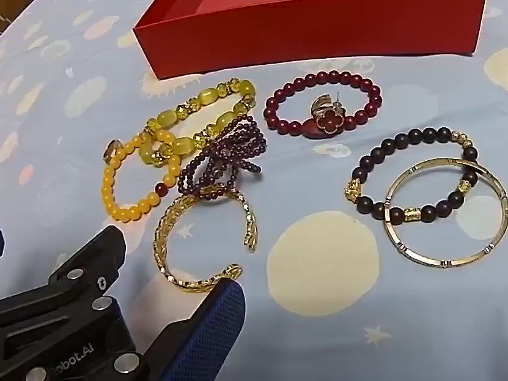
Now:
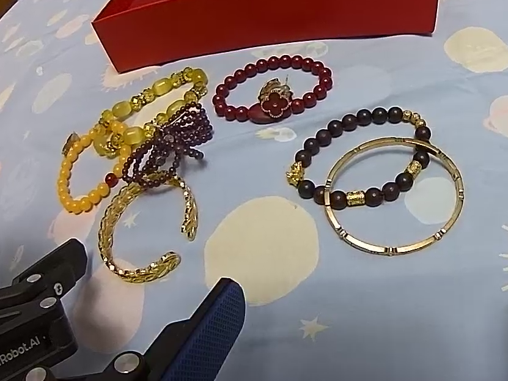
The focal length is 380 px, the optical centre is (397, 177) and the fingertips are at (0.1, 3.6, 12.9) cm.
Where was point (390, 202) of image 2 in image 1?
[443, 218]
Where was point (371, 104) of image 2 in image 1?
[421, 123]
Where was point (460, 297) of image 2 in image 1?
[506, 307]
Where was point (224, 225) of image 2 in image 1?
[284, 238]
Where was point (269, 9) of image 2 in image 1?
[317, 25]
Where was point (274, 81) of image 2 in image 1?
[325, 97]
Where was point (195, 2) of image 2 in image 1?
[241, 14]
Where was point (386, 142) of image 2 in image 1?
[439, 162]
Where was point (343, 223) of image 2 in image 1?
[402, 238]
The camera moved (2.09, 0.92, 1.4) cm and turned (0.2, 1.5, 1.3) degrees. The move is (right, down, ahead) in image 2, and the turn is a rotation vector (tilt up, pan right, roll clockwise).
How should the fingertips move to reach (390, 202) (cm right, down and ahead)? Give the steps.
Same point in image 1: (443, 218)
Lens distortion: small
With the camera's turn undone = (443, 218) rotated by (-0.2, -1.5, -1.3) degrees = (434, 218)
Disparity in x = 434 - 390 = 44 px
Pixels from centre = 434 - 397 = 37 px
Depth = (focal length · move right - pixels from centre · move ahead) / disparity = (380 · 2.09 - 37 · 1.4) / 44 = (794.2 - 51.8) / 44 = 742.4 / 44 = 16.9 cm
Right of the camera = (x - centre x) · depth / focal length = (390 - 397) · 16.9 / 380 = -0.3 cm
Down from the camera = (y - centre y) · depth / focal length = (202 - 177) · 16.9 / 380 = 1.1 cm
Offset = (right, down, depth) - fingertips = (-0.3, 1.1, 16.9) - (0.1, 3.6, 12.9) = (-0.4, -2.5, 4.0) cm
If I closed now, would that point be between the fingertips? no
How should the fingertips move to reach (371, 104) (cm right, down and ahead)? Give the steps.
Same point in image 1: (421, 123)
Lens distortion: small
With the camera's turn undone = (421, 123) rotated by (-0.2, -1.5, -1.3) degrees = (410, 124)
Disparity in x = 410 - 371 = 39 px
Pixels from centre = 410 - 397 = 13 px
Depth = (focal length · move right - pixels from centre · move ahead) / disparity = (380 · 2.09 - 13 · 1.4) / 39 = (794.2 - 18.2) / 39 = 776 / 39 = 19.9 cm
Right of the camera = (x - centre x) · depth / focal length = (371 - 397) · 19.9 / 380 = -1.4 cm
Down from the camera = (y - centre y) · depth / focal length = (104 - 177) · 19.9 / 380 = -3.8 cm
Offset = (right, down, depth) - fingertips = (-1.4, -3.8, 19.9) - (0.1, 3.6, 12.9) = (-1.5, -7.4, 7.0) cm
If I closed now, would that point be between the fingertips? no
